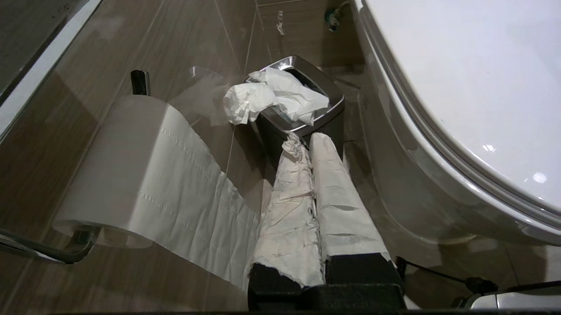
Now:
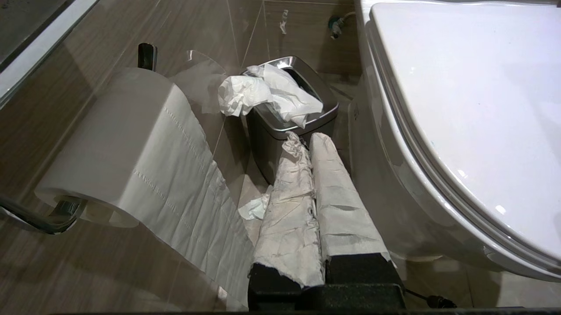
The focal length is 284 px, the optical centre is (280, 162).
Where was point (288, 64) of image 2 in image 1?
[289, 64]
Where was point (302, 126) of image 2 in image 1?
[311, 123]
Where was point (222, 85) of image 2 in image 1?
[227, 96]
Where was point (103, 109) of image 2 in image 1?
[104, 139]
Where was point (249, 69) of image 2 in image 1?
[251, 75]
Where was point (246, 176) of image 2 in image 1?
[265, 180]
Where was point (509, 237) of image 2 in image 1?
[542, 209]
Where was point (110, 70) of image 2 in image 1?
[112, 100]
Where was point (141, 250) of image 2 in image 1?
[168, 267]
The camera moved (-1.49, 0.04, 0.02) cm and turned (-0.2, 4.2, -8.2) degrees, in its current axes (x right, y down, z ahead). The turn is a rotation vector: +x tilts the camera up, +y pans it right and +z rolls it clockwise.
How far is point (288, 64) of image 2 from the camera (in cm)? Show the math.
Match in image 1: (289, 64)
Lens distortion: small
Corrected for the turn = (289, 64) rotated by (0.2, -4.2, 8.2) degrees = (282, 64)
Shift in x = 282 - 288 = -6 px, too small to triangulate
Depth by eye ~ 71.1 cm
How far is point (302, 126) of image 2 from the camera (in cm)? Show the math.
Match in image 1: (311, 123)
Lens distortion: small
Corrected for the turn = (311, 123) rotated by (0.2, -4.2, 8.2) degrees = (295, 126)
Shift in x = 295 - 302 = -7 px, too small to triangulate
Depth by eye ~ 57.5 cm
